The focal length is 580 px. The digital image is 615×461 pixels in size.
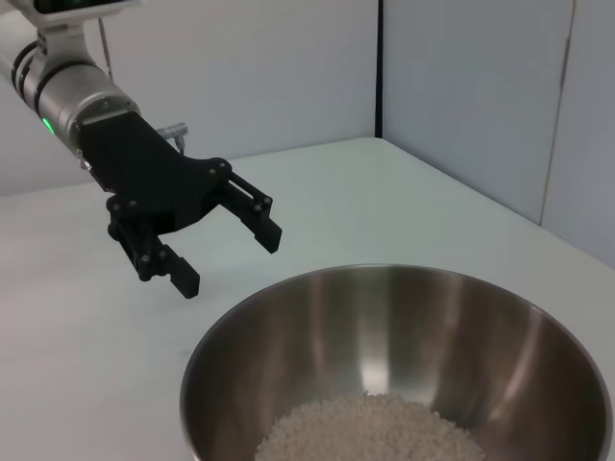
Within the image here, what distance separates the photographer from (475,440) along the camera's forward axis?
0.368 metres

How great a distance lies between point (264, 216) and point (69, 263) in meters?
0.303

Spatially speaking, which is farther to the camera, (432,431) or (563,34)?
(563,34)

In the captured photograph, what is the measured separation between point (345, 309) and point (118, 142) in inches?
7.53

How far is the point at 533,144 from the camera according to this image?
638 mm

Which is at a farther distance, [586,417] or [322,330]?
[322,330]

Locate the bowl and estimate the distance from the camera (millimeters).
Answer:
(384, 317), 416 millimeters

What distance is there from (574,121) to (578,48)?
6.9cm

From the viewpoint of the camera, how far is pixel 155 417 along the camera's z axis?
0.409 meters

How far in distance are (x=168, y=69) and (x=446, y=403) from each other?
0.603 meters

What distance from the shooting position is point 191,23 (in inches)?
30.92

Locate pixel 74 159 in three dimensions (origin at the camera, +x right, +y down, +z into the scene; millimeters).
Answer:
(-327, -98, 802)

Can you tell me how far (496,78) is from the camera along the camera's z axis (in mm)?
671

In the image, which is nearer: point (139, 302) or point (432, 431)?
point (432, 431)

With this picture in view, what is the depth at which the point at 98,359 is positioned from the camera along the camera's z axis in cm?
46.7

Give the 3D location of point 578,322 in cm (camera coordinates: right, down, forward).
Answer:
(22.3, 7.6, 49.4)

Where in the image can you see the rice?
(370,427)

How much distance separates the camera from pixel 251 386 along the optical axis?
1.225 feet

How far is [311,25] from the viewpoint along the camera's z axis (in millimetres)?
850
